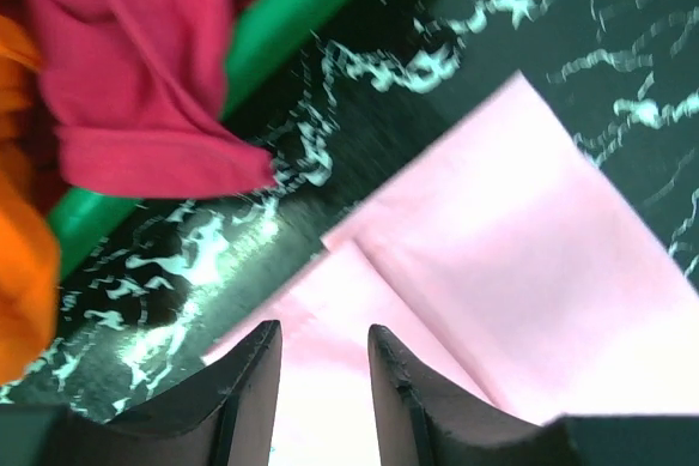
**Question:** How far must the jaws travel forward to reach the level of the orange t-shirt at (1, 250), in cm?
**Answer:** 3.4

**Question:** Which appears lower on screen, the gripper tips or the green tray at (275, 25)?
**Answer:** The gripper tips.

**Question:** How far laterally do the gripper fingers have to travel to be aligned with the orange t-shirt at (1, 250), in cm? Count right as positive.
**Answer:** -11.8

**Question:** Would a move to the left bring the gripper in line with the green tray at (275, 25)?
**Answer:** Yes.

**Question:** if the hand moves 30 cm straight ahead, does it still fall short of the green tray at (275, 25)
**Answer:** No.

